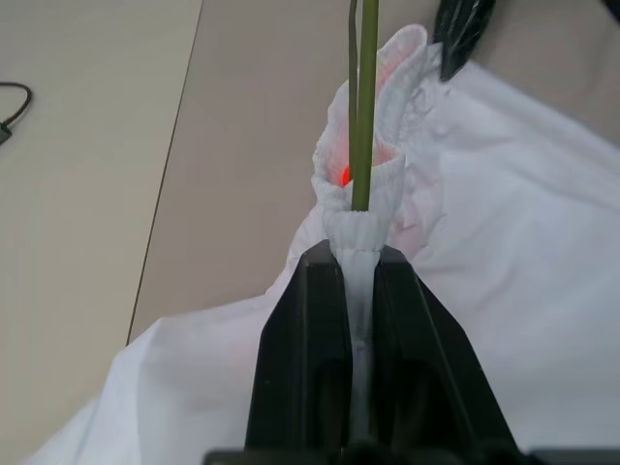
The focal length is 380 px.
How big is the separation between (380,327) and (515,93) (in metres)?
0.26

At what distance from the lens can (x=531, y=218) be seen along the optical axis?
22.0 cm

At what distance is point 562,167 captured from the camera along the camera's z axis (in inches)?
9.11

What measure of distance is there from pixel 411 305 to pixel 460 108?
23.4 cm

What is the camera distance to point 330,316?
63 millimetres

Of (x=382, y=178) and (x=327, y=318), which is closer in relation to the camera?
(x=327, y=318)

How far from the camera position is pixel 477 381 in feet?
0.20

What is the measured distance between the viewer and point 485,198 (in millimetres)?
233

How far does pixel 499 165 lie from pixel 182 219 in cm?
21.9

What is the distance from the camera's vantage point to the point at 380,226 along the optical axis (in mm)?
76

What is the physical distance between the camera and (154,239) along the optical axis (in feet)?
0.90

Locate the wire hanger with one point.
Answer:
(360,116)

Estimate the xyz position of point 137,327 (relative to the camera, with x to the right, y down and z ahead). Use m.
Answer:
(-0.108, 0.058, 0.239)

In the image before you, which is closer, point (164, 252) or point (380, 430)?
point (380, 430)

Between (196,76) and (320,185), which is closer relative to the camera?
(320,185)

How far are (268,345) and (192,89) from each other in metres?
0.35

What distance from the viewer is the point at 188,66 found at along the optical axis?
1.236 ft

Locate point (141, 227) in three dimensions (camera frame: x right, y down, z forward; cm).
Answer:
(-12.3, -0.6, 28.1)
